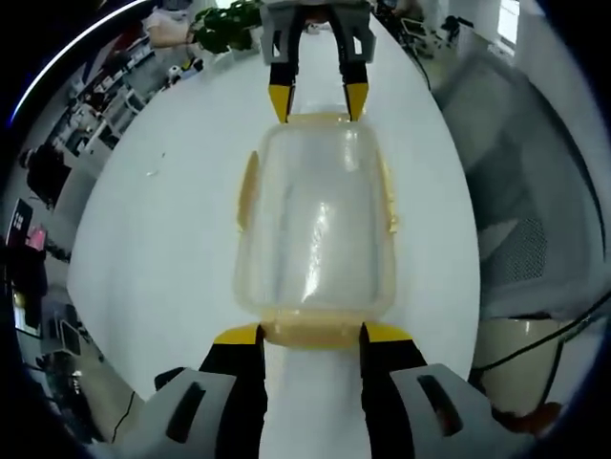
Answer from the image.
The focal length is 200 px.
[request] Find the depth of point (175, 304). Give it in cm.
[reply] 22.4
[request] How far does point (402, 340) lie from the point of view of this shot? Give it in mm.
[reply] 78
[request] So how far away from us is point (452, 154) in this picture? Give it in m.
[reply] 0.241
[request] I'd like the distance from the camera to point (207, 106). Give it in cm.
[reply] 40.1
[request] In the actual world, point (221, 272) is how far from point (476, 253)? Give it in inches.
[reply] 12.6
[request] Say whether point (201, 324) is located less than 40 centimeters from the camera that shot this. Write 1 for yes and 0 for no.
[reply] 1
